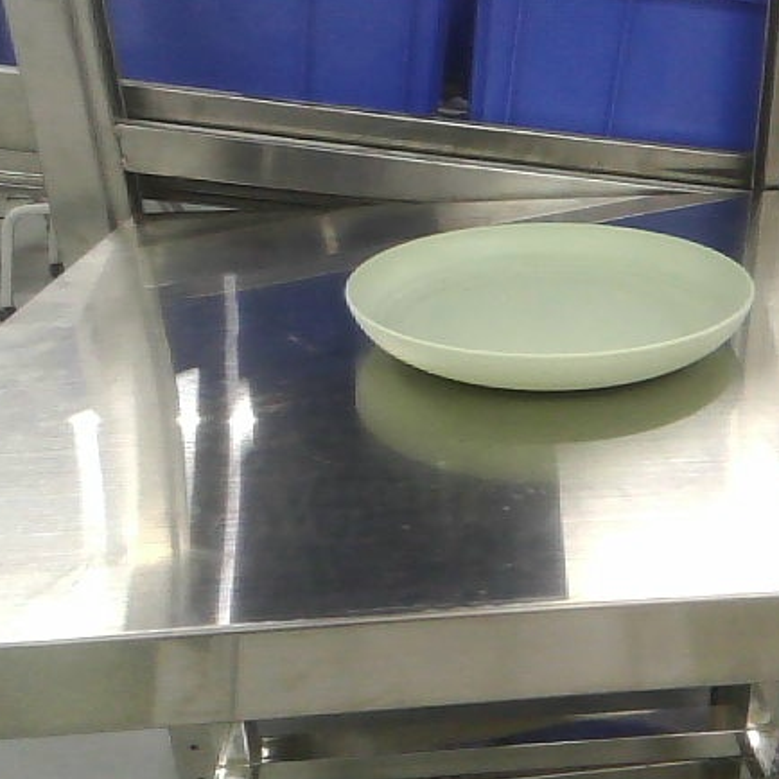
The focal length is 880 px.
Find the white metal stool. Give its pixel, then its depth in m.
(27, 207), 2.569 m
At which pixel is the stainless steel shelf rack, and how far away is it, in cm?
(130, 153), 75.4 cm
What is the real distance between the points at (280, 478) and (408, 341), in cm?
9.2
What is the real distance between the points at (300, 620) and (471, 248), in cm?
34.7
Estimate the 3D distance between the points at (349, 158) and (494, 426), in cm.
44.1
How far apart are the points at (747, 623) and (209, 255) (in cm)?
64.0
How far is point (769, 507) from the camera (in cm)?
33.7
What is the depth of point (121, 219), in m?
0.77
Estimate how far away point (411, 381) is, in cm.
45.3
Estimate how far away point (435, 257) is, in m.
0.57
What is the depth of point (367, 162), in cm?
77.8
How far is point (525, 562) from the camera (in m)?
0.31
